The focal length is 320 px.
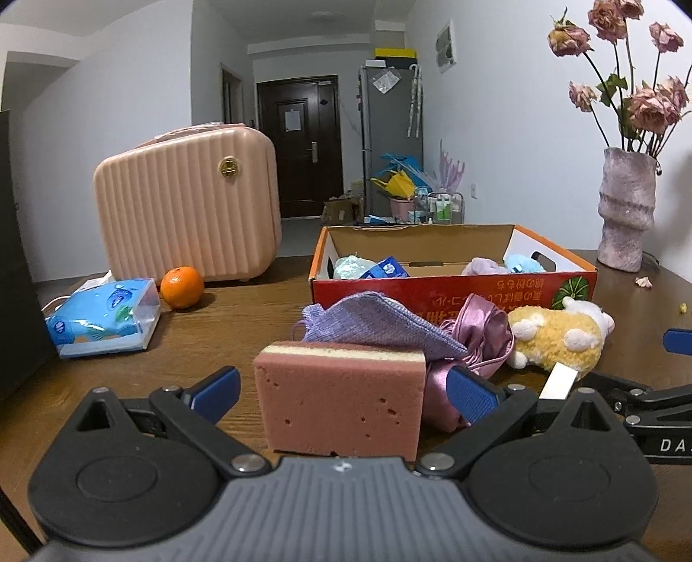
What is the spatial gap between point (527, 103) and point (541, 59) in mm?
232

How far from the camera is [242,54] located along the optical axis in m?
3.301

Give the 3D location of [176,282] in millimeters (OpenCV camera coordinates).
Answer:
(-226, -10, 396)

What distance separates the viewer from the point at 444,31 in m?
1.666

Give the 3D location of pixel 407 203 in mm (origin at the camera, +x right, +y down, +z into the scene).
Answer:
(499, -679, 2477)

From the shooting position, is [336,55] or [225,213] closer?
[225,213]

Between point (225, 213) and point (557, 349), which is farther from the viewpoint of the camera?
point (225, 213)

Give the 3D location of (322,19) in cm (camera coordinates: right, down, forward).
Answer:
(-25.9, -327.8, 291.0)

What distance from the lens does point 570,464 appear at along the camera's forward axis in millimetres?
49

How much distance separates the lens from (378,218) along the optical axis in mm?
2923

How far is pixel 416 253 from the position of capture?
51.8 cm

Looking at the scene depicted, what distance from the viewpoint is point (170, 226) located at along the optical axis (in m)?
0.433

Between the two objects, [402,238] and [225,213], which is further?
[402,238]

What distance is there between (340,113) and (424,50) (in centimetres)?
212.8

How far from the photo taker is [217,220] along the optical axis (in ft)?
1.431

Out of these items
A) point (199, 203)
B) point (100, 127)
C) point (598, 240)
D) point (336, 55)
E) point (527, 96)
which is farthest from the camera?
point (336, 55)

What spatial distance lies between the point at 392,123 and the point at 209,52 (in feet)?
6.368

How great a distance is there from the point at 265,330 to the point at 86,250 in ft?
11.179

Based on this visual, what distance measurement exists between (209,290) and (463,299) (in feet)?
1.210

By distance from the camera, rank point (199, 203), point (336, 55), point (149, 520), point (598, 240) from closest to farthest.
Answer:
point (149, 520)
point (199, 203)
point (598, 240)
point (336, 55)

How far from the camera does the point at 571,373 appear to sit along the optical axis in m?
0.196

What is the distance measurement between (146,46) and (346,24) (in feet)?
8.191

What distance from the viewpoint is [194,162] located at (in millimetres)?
400
